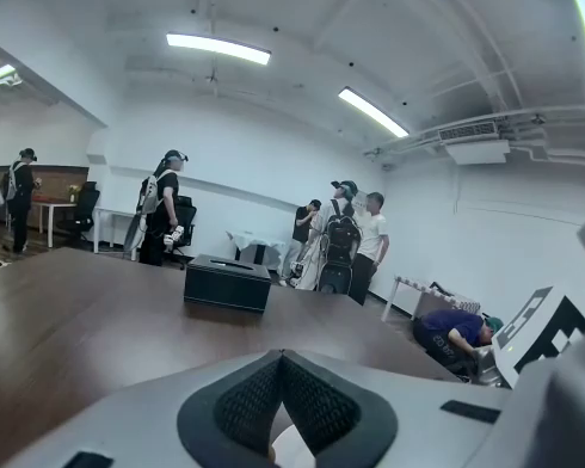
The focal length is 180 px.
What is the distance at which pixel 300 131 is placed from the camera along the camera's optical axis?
3.704 m

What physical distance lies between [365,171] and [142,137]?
4921 mm

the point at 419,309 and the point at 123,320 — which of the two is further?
the point at 419,309

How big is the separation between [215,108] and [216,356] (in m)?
4.143

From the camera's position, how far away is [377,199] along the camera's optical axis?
2653 millimetres

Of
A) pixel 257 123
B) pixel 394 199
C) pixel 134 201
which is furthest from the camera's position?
pixel 394 199

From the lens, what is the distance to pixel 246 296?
443 mm

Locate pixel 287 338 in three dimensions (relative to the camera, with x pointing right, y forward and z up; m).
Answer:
(-0.010, 0.382, -0.245)

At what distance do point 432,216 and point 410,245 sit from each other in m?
0.768

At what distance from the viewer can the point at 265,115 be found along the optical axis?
342.4 cm

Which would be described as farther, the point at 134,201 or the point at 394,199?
the point at 394,199

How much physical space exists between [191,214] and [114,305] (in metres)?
3.133

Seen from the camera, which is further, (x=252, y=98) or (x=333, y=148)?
(x=333, y=148)

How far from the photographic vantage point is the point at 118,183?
2.612 metres

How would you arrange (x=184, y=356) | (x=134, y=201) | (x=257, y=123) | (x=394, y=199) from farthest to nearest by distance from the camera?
(x=394, y=199) → (x=257, y=123) → (x=134, y=201) → (x=184, y=356)

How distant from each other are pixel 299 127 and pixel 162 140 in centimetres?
272.5

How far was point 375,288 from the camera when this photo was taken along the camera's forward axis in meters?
4.119

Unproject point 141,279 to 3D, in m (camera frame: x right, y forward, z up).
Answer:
(-0.476, 0.450, -0.132)

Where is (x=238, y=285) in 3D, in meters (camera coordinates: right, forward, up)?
(-0.138, 0.433, -0.131)

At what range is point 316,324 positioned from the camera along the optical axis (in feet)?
1.595

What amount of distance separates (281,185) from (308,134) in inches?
51.68

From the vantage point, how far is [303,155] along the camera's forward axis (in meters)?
3.796

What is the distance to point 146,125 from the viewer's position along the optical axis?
2664mm
